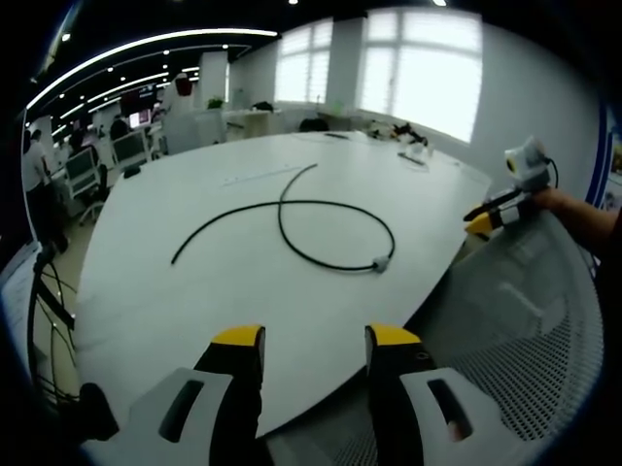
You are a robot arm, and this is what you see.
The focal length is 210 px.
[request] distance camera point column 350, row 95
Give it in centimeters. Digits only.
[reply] 232.7
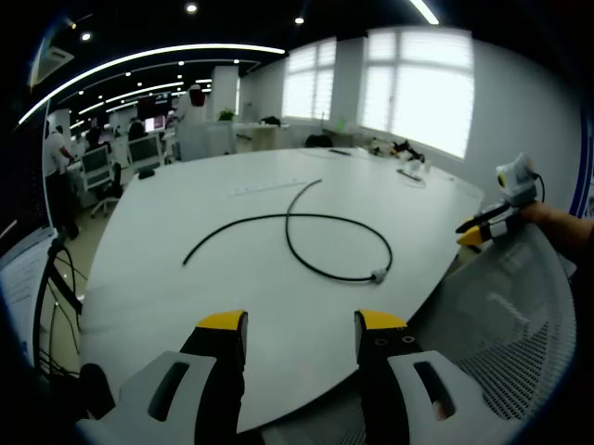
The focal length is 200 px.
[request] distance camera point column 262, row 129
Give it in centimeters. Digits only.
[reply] 353.0
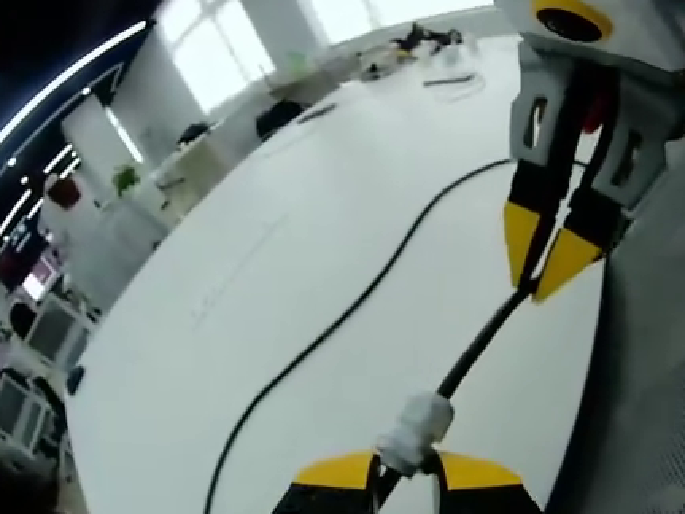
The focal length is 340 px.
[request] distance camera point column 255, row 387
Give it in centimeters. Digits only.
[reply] 38.3
